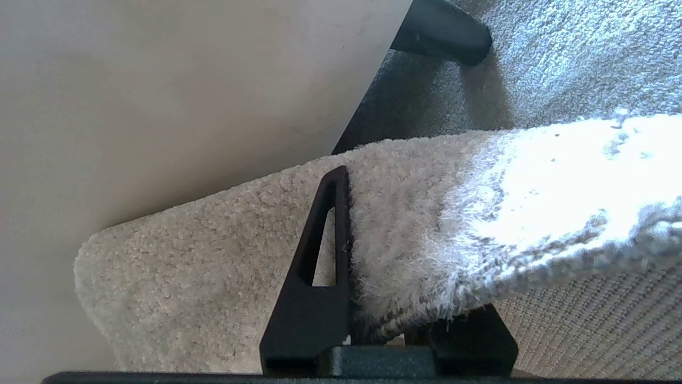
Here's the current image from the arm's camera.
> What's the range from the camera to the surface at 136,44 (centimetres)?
11.7 cm
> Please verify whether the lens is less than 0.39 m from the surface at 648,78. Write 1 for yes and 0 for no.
1
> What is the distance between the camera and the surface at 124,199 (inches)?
6.4 in
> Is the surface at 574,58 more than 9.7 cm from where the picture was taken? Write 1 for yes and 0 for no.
1
